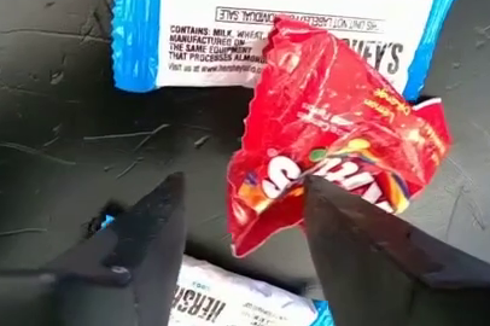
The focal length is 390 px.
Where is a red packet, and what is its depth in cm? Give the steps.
Pixel: (337, 146)
Endpoints: (245, 131), (423, 187)
Size in the image = sqrt((423 - 245)^2 + (187 - 131)^2) = 187 px
True size ≈ 5.0 cm
Depth = focal length * true size / size in the image = 390 * 5.0 / 187 = 10.4 cm
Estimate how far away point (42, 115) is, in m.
0.115
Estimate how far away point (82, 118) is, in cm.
11.7
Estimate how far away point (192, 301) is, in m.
0.134
